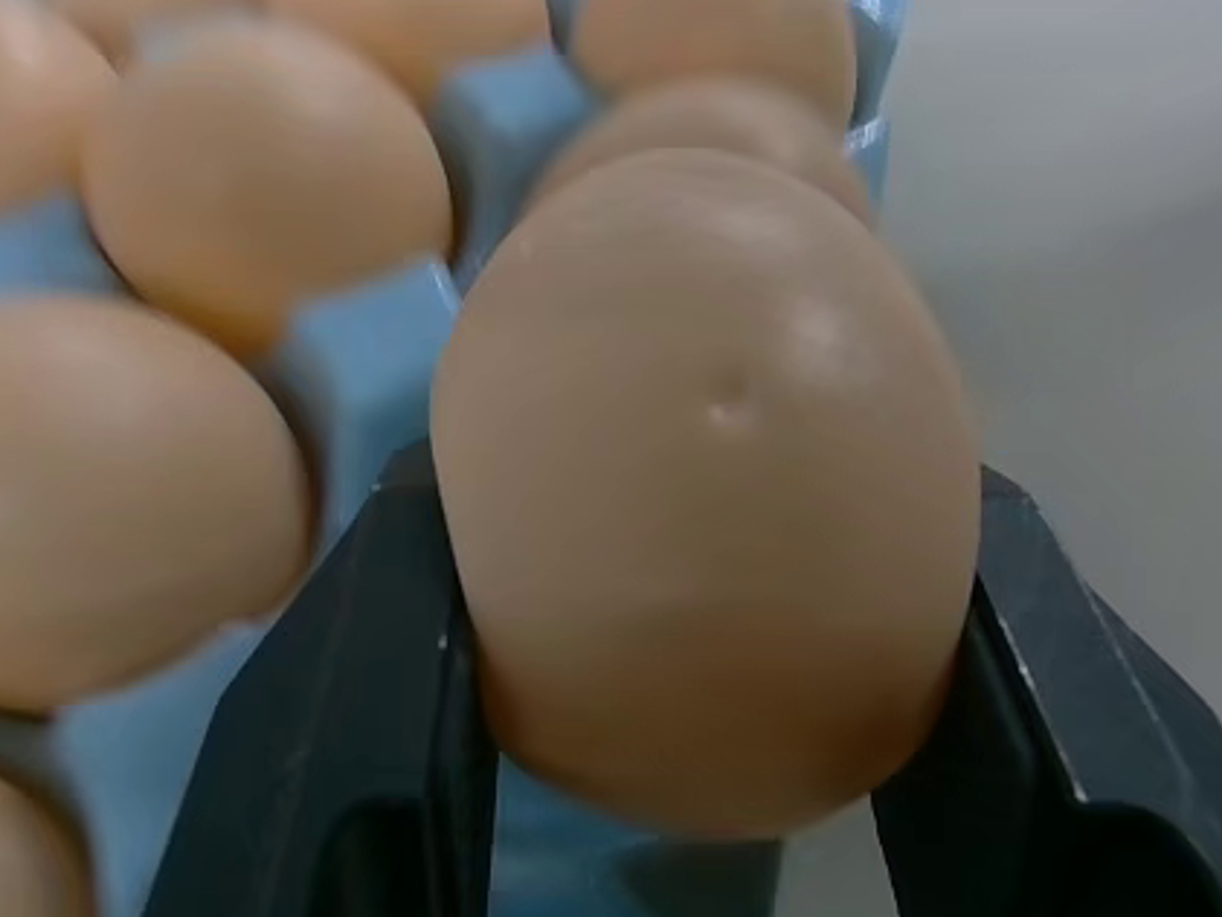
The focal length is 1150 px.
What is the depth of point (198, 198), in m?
0.13
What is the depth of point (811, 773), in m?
0.07
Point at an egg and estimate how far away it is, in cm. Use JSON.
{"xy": [709, 468], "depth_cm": 6.4}
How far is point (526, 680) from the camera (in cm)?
6.8
